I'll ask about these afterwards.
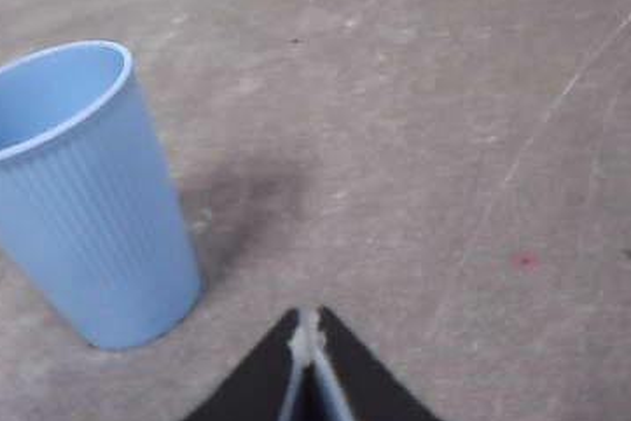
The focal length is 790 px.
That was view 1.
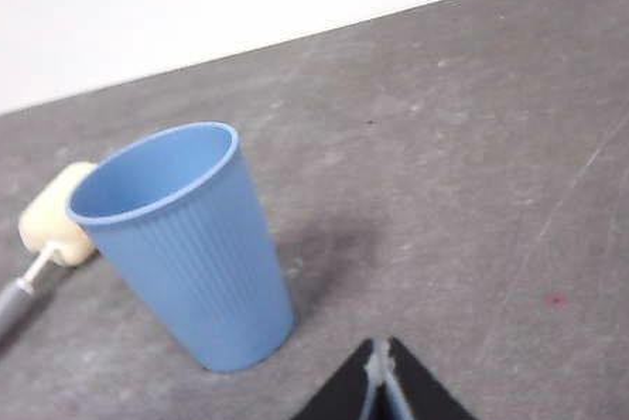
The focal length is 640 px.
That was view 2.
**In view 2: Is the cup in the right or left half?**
Left

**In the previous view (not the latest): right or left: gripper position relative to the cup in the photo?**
Right

